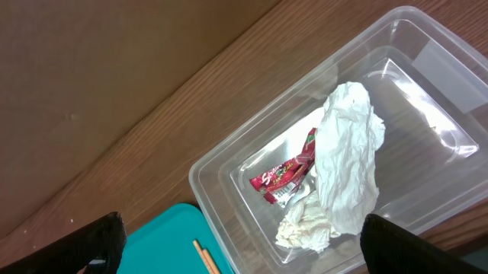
(1) If the gripper is at the image centre, which way, left or right, must it move in the image to get away from the teal tray at (160, 251)? Answer in JSON.
Solution: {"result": "right"}
(2) In a selfie-style mirrored version of this photo, is the teal tray at (160, 251) on the right side? Answer in JSON.
Solution: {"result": "yes"}
